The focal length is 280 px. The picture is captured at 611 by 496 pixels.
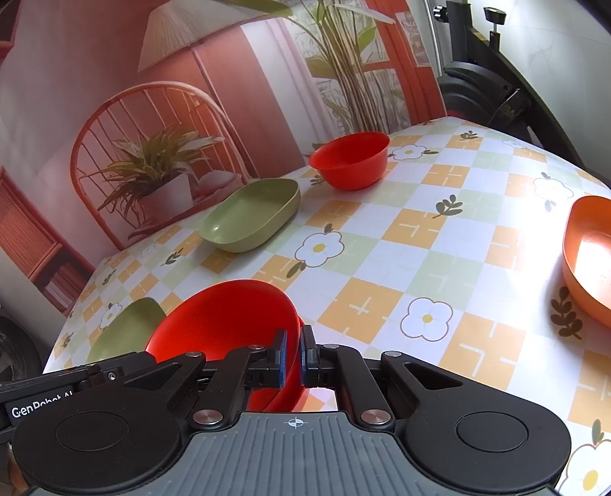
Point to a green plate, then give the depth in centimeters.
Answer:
(252,216), 42.7 centimeters

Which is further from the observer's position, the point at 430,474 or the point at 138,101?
the point at 138,101

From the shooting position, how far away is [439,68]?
61.1cm

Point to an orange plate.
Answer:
(588,248)

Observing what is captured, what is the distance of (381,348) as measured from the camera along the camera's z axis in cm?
20.1

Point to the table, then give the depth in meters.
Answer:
(420, 237), 0.263 meters

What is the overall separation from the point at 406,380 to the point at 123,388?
0.254ft

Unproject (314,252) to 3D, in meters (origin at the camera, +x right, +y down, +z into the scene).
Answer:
(0.024, -0.016, 0.312)

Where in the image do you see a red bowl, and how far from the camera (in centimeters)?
(225, 317), 18.6 centimeters

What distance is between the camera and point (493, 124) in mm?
483

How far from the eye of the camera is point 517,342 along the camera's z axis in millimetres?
151

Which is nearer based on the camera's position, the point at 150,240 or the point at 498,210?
the point at 498,210

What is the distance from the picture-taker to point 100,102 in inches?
16.67

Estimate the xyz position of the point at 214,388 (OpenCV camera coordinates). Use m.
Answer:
(-0.020, 0.032, 0.068)

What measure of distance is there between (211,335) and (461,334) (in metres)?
0.18

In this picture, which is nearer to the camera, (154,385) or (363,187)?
(154,385)

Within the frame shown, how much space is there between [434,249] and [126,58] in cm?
63.2

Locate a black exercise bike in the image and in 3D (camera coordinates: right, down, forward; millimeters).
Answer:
(481, 88), at (457, -430, 472)

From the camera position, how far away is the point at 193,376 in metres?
0.08

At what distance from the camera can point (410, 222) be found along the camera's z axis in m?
0.28

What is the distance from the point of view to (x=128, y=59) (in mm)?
389

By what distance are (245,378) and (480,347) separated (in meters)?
0.17
